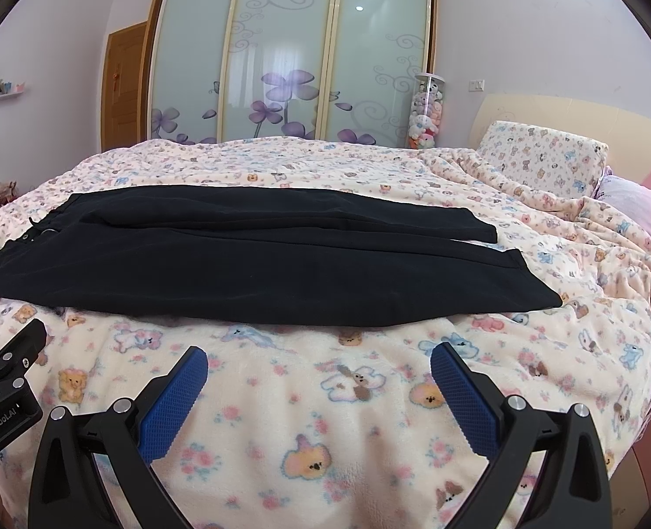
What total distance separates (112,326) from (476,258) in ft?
1.396

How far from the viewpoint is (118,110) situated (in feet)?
6.655

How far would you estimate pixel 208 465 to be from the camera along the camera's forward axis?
3.70 inches

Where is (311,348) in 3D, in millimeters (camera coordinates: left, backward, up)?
(10, -193, -62)

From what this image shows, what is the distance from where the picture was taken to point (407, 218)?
0.424 metres

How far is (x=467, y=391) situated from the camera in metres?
0.075

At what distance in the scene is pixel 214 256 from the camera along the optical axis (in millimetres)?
266

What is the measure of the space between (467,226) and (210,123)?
225.7 cm

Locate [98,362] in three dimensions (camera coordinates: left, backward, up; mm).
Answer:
(166, -135, -71)

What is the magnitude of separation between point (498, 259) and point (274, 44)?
7.604 ft

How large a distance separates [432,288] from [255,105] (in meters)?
2.237

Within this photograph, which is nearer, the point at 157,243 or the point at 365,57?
the point at 157,243

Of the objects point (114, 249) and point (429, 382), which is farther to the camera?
point (114, 249)

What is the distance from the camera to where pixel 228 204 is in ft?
1.274

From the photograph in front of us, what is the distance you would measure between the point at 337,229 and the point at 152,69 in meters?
2.591

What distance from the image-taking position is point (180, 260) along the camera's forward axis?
0.253 meters

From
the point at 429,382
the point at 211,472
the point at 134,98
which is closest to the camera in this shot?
the point at 211,472

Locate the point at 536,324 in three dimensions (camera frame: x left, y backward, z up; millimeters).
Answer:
(-221, -213, -61)

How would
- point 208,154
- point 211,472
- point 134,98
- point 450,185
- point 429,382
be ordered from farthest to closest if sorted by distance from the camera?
point 134,98 > point 208,154 > point 450,185 > point 429,382 > point 211,472

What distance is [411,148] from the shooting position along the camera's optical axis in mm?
1964

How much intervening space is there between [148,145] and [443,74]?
2177 millimetres

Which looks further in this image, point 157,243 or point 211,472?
point 157,243

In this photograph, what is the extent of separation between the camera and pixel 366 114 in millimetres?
2027
